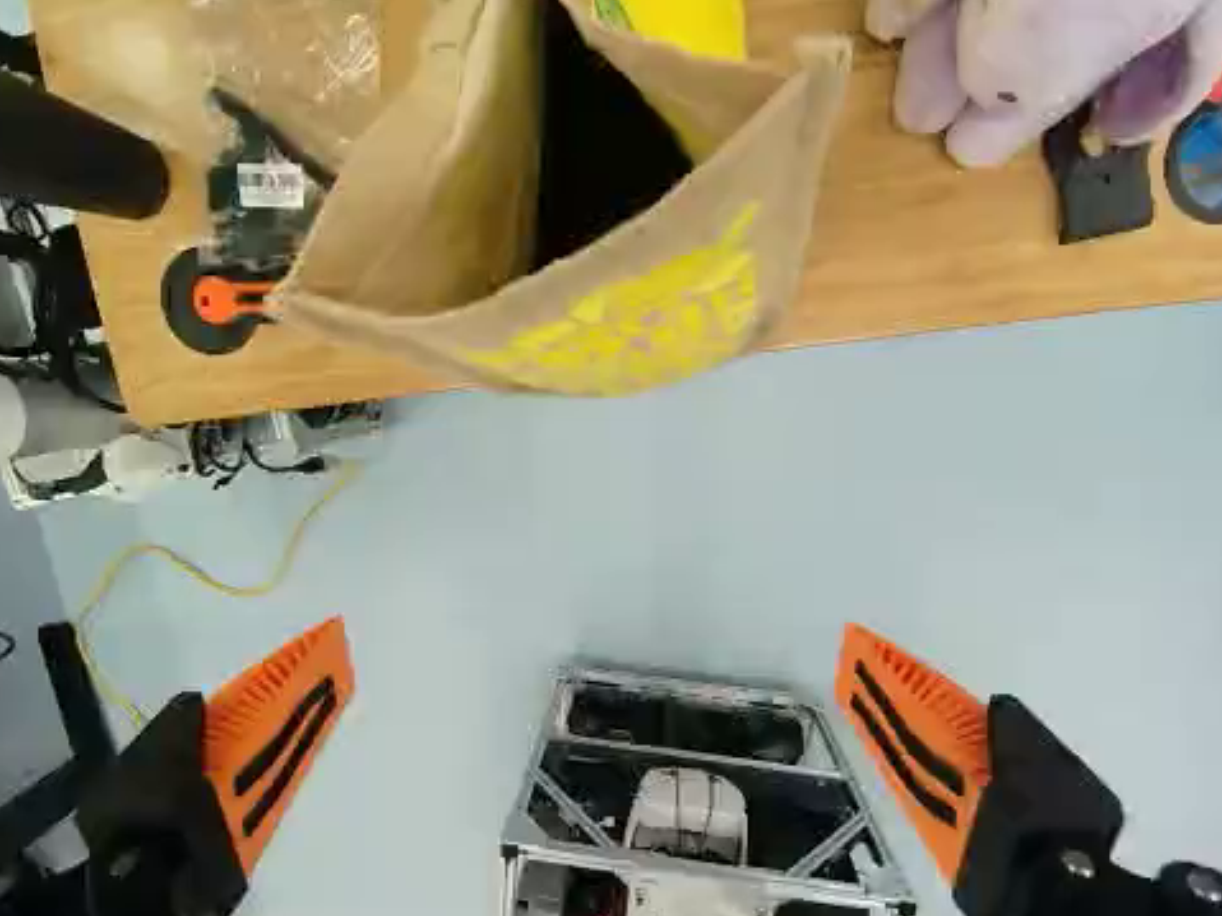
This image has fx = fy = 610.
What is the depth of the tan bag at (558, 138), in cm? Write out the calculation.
True size ≈ 18.3 cm
Endpoints: (411, 81), (806, 234)
Apparent size = sqrt((806 - 411)^2 + (234 - 81)^2) = 424 px
Distance = focal length * true size / apparent size = 610 * 18.3 / 424 = 26.3 cm
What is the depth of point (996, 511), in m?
1.199
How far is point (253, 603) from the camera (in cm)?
142.8
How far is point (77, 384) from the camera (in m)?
0.766
